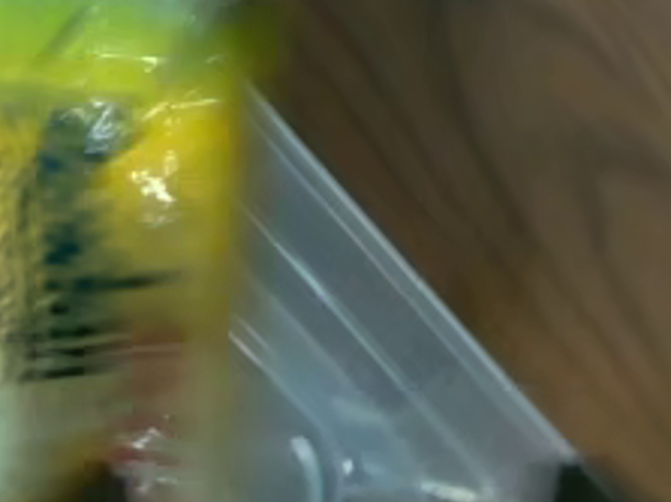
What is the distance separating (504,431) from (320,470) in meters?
0.06

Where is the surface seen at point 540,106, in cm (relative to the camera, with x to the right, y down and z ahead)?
(7.0, -5.0, 33.4)

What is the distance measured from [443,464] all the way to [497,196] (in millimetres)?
87

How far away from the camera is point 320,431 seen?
287 millimetres

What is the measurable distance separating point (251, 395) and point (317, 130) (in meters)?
0.08

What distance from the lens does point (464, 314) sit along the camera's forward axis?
12.34 inches

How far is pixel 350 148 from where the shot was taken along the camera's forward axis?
11.93 inches

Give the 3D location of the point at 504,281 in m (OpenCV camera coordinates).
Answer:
(0.055, 0.009, 0.321)

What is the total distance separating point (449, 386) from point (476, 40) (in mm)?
115

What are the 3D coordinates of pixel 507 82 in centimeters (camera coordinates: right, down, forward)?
(5.8, -5.8, 33.0)

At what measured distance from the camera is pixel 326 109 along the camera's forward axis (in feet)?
0.99

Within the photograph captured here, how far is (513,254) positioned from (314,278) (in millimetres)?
72

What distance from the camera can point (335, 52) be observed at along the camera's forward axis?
305mm

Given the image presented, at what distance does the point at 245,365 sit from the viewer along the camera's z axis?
0.28 meters

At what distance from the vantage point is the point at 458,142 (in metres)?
0.32

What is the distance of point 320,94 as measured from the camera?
30.0 centimetres

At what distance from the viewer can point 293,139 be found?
0.29m

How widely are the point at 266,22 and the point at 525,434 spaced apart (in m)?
0.15
